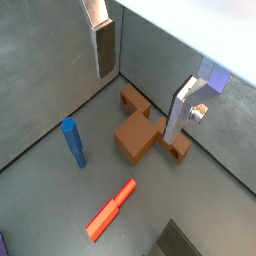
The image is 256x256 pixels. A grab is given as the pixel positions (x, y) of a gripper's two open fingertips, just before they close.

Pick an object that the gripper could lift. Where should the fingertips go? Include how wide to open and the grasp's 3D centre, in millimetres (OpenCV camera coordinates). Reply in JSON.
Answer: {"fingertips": [[60, 146], [85, 132]], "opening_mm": 44, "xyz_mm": [-86, 13, 261]}

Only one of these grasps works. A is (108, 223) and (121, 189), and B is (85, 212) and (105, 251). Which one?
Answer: B

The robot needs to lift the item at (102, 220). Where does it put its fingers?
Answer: [[105, 196], [121, 221]]

